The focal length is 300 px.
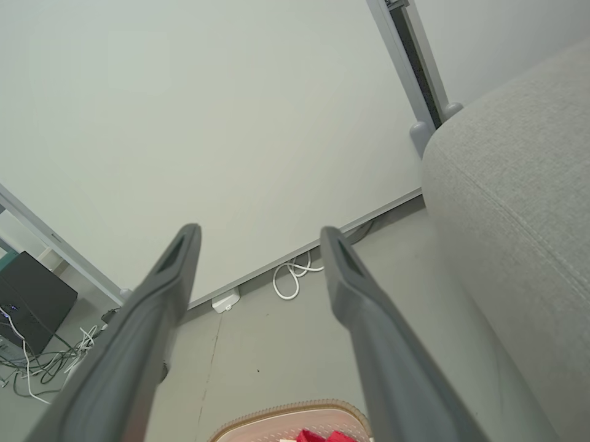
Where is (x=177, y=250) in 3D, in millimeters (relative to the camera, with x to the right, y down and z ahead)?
(-37, 9, 91)

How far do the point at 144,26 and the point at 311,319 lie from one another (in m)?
0.75

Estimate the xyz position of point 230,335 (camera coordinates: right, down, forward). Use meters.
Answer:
(-0.192, 0.338, 0.865)

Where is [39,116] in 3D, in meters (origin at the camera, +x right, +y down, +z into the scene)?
(-0.588, -0.241, 0.619)

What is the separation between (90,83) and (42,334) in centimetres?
179.7

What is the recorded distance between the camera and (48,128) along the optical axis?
635 millimetres

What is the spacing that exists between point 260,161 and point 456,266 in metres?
0.47

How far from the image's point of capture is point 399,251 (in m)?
0.78

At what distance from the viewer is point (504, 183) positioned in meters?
0.30

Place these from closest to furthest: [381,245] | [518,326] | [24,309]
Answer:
[518,326], [381,245], [24,309]

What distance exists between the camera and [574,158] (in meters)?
0.27

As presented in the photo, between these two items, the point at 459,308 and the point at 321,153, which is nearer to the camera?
the point at 459,308

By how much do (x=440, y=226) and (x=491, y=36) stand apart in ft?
1.49

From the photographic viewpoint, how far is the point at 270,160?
72.3 centimetres

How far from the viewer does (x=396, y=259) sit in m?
0.77

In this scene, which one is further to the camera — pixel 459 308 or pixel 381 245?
pixel 381 245

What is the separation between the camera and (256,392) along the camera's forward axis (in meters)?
0.68

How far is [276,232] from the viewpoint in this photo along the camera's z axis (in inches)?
32.89

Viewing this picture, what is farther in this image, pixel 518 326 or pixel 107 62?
pixel 107 62

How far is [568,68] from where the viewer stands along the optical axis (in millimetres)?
354

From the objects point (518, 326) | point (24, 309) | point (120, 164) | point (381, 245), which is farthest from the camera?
point (24, 309)

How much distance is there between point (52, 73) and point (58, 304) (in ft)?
6.22

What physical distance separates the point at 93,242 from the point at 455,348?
916 mm
